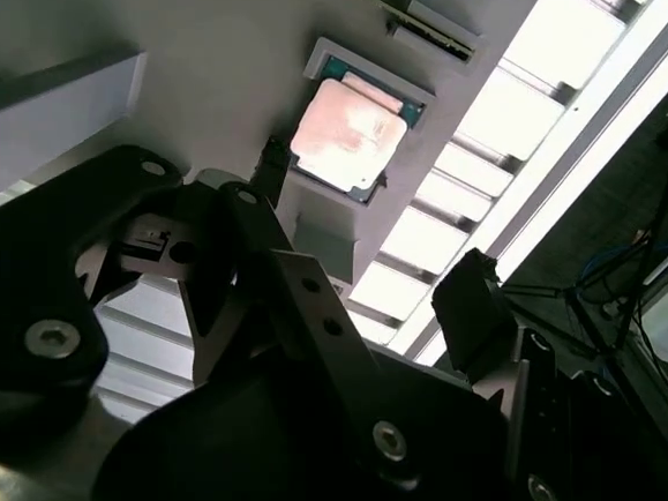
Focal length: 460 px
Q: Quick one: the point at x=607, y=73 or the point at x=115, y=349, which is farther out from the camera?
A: the point at x=115, y=349
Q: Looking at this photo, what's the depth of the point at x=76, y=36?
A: 0.204m
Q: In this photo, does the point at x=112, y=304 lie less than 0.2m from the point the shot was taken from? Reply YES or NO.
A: NO
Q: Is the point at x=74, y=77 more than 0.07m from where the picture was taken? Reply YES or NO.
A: YES
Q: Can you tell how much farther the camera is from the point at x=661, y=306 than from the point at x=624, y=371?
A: 0.208m
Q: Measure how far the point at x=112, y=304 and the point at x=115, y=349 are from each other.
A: 0.041m
